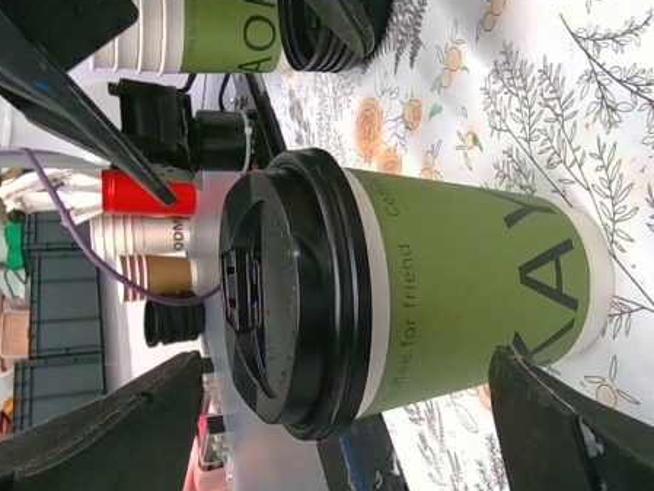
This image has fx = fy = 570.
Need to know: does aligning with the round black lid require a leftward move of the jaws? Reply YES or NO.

YES

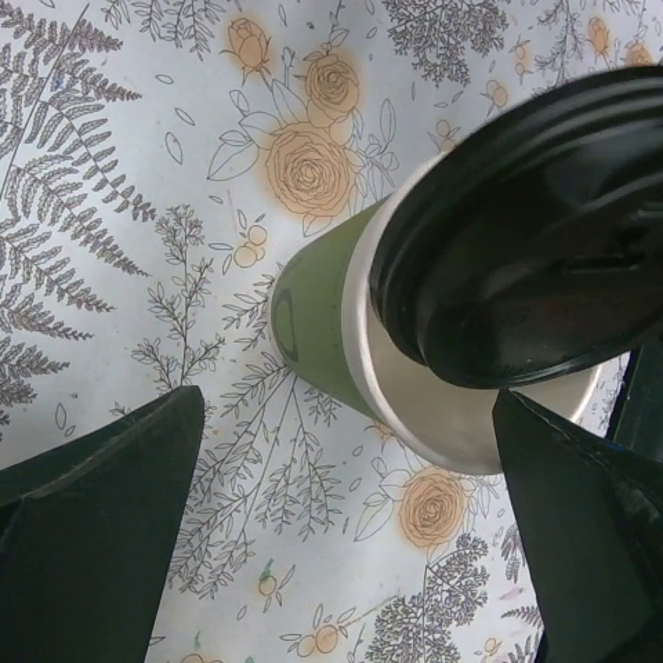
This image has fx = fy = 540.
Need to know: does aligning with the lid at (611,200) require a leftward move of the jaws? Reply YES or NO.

NO

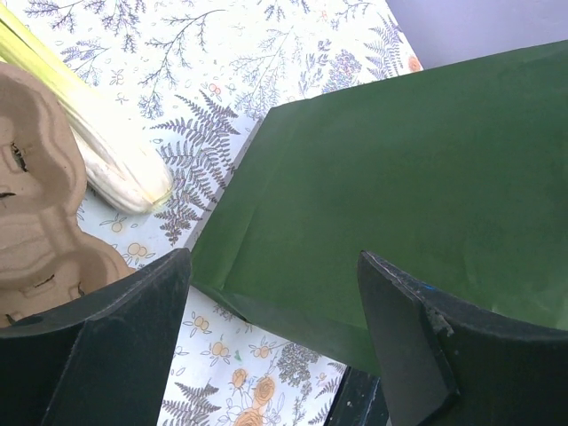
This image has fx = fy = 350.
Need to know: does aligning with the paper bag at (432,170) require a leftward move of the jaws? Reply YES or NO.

NO

